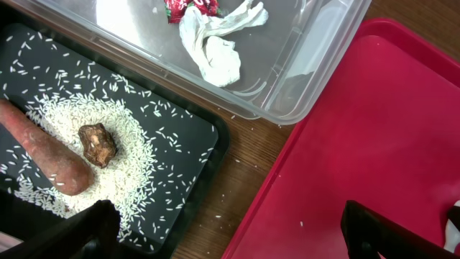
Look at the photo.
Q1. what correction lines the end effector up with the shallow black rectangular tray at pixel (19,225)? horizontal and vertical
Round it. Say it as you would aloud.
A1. twenty-two centimetres left, twelve centimetres down

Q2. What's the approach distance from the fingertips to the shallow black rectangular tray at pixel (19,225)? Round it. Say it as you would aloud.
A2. ten centimetres

